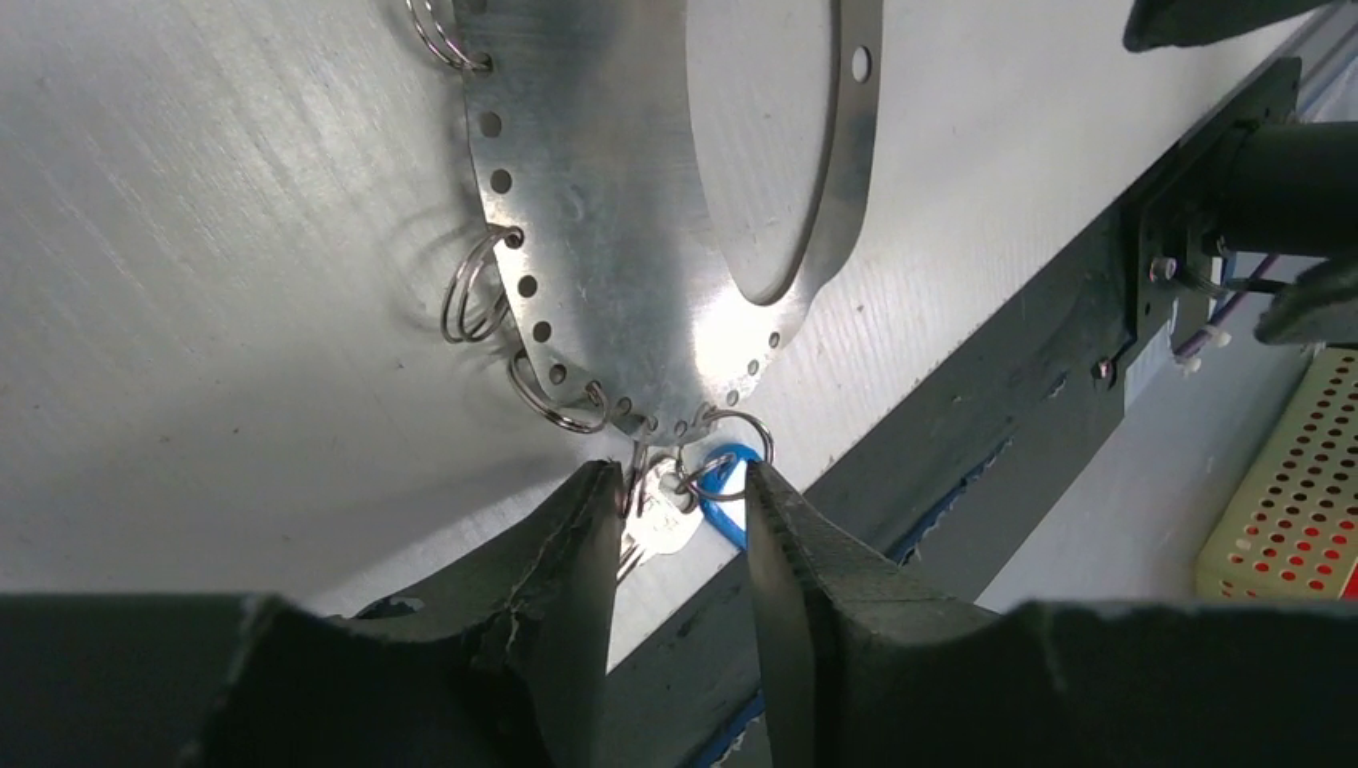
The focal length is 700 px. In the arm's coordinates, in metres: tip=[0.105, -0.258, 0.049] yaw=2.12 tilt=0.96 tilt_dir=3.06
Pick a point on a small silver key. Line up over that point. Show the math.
Small silver key: pixel (662, 524)
Where the gripper would land: (636, 459)
Offset right in the image ≈ 0.010 m
Offset up in the image ≈ -0.019 m
Image right, in the arm's axes = (cos(yaw), sin(yaw)) = (cos(2.12), sin(2.12)) = (-0.522, 0.853)
Image up, in the arm's axes = (-sin(yaw), cos(yaw)) = (-0.853, -0.522)
Move = offset right × image right + offset up × image up = 0.010 × (-0.522, 0.853) + (-0.019) × (-0.853, -0.522) = (0.011, 0.018) m
Goal = tip + move = (0.105, -0.258) + (0.011, 0.018) = (0.116, -0.240) m
Length of the move = √(0.011² + 0.018²) = 0.021 m
Already lined up (within 0.02 m)? 0.021 ≥ 0.02, so no
